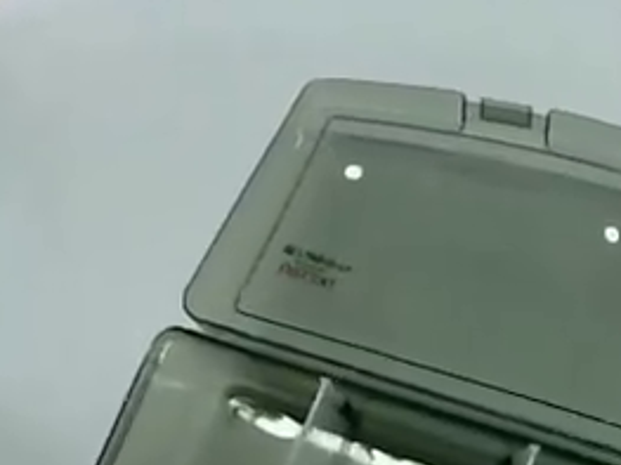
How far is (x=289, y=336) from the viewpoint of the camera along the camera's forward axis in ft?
0.461

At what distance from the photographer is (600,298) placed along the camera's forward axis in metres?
0.133

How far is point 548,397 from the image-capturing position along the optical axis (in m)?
0.118

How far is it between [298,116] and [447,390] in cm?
11.9

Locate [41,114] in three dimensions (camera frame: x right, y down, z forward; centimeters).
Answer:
(-19.1, -9.6, 32.4)

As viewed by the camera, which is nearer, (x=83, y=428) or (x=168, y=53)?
(x=83, y=428)

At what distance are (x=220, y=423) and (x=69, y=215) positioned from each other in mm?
153

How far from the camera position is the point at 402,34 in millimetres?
258

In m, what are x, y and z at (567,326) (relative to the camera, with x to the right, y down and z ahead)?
(0.076, 0.024, 0.131)

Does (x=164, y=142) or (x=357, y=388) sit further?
(x=164, y=142)

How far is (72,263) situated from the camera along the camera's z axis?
230 millimetres

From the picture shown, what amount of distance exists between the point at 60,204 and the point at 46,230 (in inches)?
0.68

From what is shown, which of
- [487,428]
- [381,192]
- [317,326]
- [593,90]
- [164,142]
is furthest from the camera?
[164,142]

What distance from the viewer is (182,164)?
9.63 inches

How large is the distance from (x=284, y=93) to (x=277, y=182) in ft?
0.302

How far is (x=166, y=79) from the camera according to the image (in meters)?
0.293

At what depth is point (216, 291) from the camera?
0.152 meters

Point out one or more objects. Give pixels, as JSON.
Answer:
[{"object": "clear divider", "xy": [293, 454]}]
